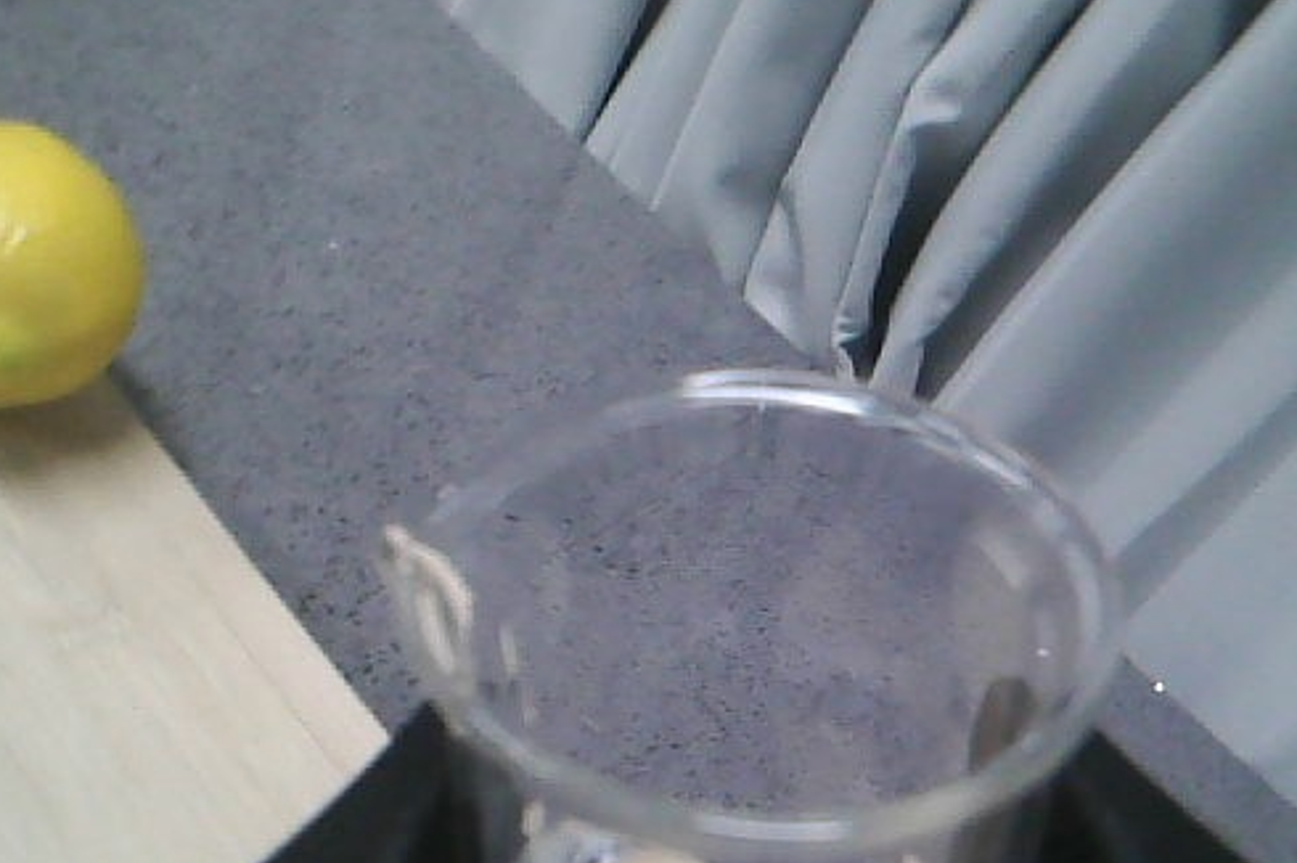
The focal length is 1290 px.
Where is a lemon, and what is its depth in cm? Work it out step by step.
Location: (19, 242)
Edges: (22, 123), (22, 403)
Apparent span = 403 - 123 = 280 px
Physical span ~ 6.9 cm
Distance = focal length * physical span / apparent span = 1290 * 6.9 / 280 = 31.8 cm
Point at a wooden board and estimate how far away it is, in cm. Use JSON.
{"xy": [125, 718], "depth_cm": 29.4}
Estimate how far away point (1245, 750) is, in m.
0.552
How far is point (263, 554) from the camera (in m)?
0.369
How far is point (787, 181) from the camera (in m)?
0.614
